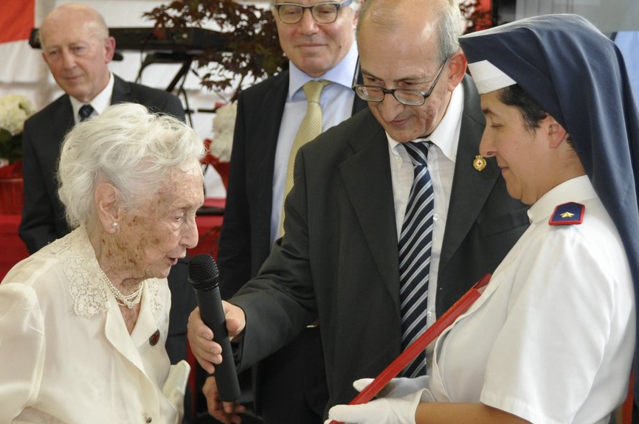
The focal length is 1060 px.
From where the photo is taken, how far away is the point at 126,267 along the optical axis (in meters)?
2.39

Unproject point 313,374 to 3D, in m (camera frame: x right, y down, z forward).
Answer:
(-0.02, 0.45, 2.91)

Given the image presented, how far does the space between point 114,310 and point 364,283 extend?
587 millimetres

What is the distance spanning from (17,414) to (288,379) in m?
0.95

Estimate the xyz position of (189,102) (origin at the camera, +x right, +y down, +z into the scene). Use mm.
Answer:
(-840, -702, 6890)

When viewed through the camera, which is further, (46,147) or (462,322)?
(46,147)

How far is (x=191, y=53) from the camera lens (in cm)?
555

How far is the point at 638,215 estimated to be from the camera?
1837mm

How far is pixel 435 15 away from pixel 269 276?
0.76 m

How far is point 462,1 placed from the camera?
634 centimetres

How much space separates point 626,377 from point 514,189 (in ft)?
1.28

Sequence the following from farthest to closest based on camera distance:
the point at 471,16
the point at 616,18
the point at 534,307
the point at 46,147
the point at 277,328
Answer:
the point at 471,16, the point at 616,18, the point at 46,147, the point at 277,328, the point at 534,307

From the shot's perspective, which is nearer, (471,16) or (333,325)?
(333,325)

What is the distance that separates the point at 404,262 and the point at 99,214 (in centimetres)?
70

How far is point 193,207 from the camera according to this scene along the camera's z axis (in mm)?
2394

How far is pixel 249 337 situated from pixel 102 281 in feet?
1.18

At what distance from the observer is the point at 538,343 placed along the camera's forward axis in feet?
5.65

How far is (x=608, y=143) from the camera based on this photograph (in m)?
1.79

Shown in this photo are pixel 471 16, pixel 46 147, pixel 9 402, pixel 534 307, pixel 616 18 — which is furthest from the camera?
pixel 471 16

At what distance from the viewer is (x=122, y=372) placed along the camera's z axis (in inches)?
90.6

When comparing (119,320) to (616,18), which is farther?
(616,18)

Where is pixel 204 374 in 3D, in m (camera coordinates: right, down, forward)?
(-0.52, 0.73, 4.74)

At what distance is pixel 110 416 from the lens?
2.27 m
